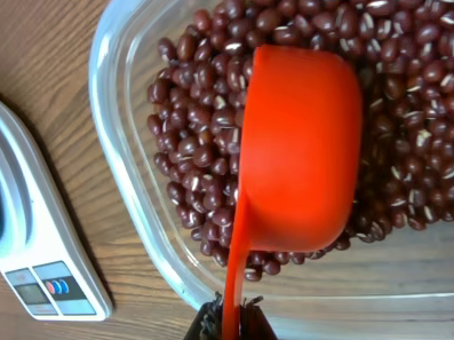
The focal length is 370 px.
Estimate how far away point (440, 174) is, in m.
0.111
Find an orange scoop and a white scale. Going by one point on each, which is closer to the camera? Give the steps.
Orange scoop: pixel (303, 121), depth ≈ 9.3 cm
White scale: pixel (41, 258), depth ≈ 32.2 cm
Depths: 9.3 < 32.2
Answer: orange scoop
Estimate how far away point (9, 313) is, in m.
0.488
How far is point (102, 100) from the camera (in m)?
0.126
